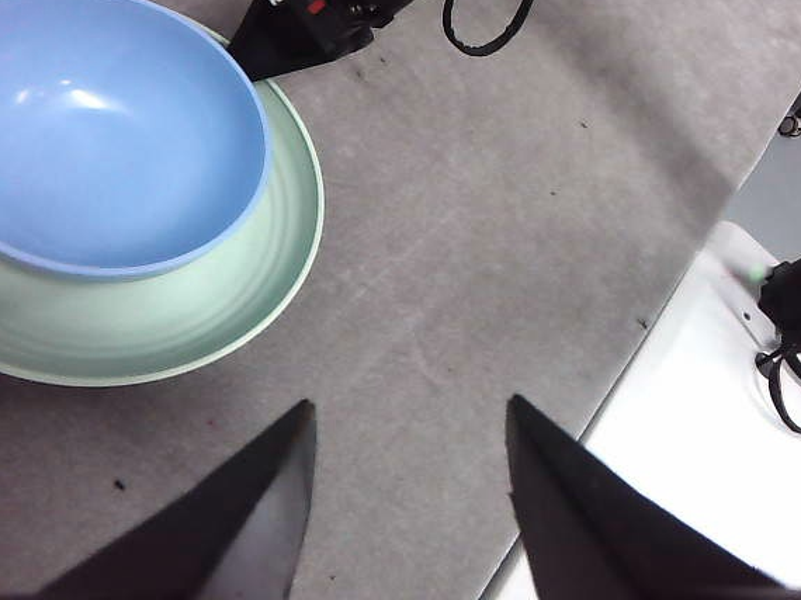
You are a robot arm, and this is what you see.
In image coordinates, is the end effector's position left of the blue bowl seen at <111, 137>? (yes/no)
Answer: no
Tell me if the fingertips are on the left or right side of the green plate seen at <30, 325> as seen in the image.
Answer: right
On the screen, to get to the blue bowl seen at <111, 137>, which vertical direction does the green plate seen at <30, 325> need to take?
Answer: up
